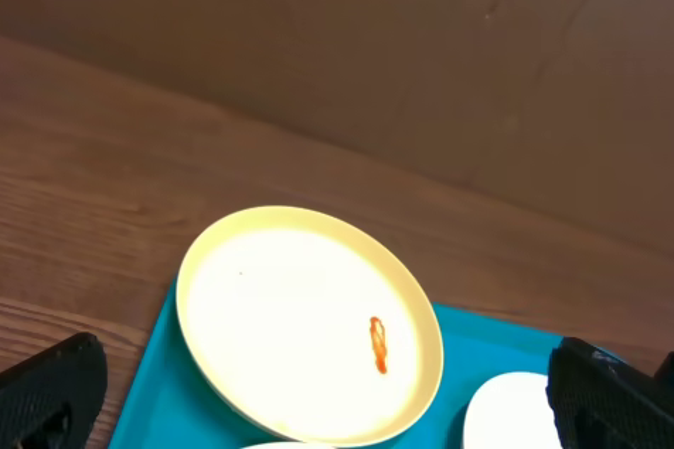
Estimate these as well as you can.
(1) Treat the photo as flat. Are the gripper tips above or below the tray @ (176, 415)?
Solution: Above.
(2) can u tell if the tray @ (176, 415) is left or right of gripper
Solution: Left.
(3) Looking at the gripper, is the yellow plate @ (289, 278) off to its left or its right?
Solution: Left.
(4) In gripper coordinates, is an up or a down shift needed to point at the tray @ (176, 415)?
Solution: Down.
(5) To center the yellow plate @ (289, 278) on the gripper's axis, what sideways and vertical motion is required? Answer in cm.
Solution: Left 2.8 cm, down 13.3 cm.
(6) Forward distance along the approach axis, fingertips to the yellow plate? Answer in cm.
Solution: Approx. 20.8 cm.
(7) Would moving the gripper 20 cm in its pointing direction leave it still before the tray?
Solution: Nope.
